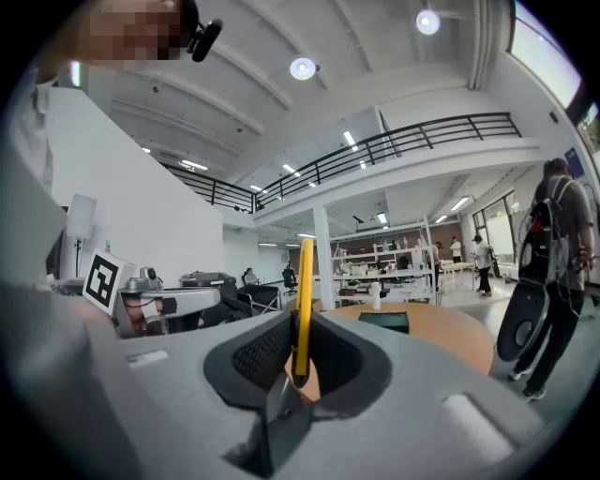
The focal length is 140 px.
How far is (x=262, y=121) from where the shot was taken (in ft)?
12.954

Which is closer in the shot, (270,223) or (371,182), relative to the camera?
(371,182)

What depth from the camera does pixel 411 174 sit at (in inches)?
78.49

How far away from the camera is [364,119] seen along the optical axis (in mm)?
3649

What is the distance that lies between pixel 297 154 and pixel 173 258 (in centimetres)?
562.8

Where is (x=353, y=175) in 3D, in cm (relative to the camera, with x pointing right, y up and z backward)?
(102.2, 124.2, -253.1)

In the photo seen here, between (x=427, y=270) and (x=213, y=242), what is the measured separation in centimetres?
350.6

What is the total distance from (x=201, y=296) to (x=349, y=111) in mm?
4659

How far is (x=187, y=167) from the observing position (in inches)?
178.33

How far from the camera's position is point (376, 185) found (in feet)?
7.732

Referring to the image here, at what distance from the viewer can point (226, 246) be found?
459.7 centimetres

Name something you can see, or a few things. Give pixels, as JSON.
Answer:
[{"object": "yellow utility knife", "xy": [304, 299]}]

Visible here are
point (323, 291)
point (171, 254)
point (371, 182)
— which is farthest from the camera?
point (323, 291)

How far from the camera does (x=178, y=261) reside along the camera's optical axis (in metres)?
1.301

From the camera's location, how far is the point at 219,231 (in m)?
2.099

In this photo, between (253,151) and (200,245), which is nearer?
(200,245)

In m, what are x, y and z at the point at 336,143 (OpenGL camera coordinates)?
(1.352, 3.729, -4.832)

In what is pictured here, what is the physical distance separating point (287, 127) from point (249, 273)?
517.6cm
